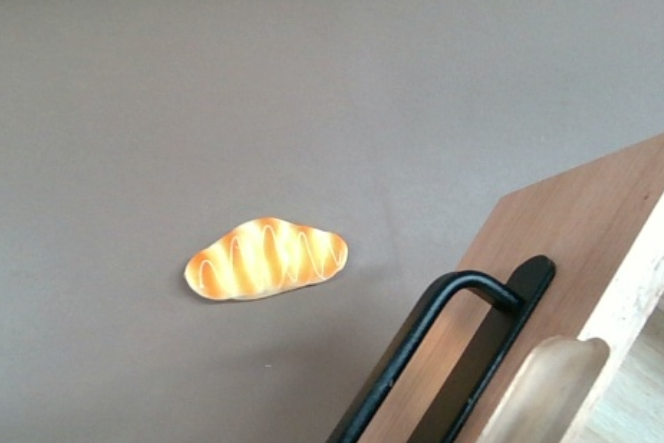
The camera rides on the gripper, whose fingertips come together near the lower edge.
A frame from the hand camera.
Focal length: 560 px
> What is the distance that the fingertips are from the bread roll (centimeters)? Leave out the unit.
29.2
